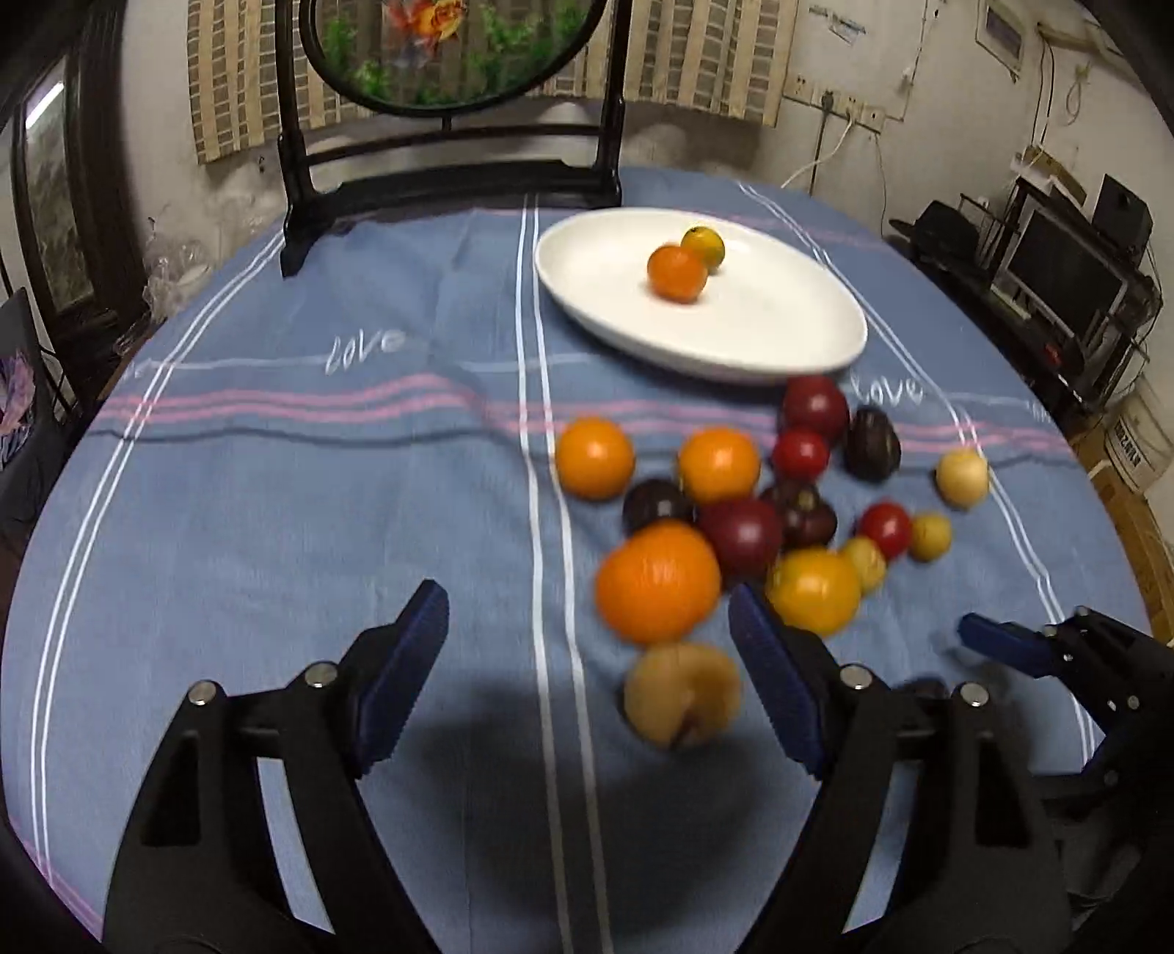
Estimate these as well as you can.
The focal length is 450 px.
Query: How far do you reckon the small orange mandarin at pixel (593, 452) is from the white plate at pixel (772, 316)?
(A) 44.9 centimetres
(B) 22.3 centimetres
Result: (B) 22.3 centimetres
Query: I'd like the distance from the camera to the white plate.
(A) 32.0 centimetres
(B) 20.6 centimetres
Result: (A) 32.0 centimetres
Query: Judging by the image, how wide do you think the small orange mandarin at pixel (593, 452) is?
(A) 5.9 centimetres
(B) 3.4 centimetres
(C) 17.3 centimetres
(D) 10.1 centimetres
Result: (B) 3.4 centimetres
